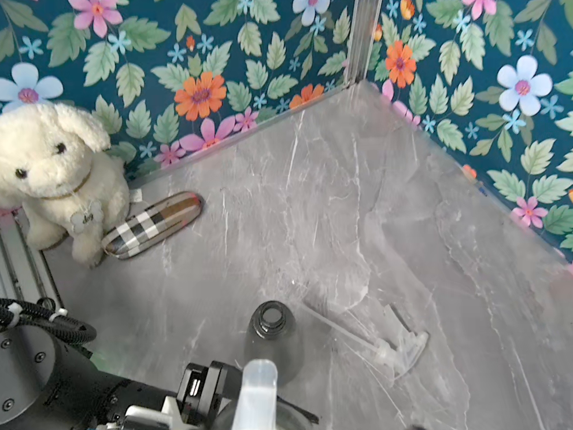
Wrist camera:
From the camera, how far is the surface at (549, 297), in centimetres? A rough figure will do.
62 centimetres.
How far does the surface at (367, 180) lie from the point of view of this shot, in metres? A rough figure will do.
0.74 metres.
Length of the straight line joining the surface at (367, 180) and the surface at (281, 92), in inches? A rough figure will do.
11 inches.
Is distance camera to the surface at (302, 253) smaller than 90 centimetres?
Yes.
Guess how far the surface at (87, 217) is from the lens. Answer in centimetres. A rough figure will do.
58 centimetres.
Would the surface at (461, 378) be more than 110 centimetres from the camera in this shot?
No.
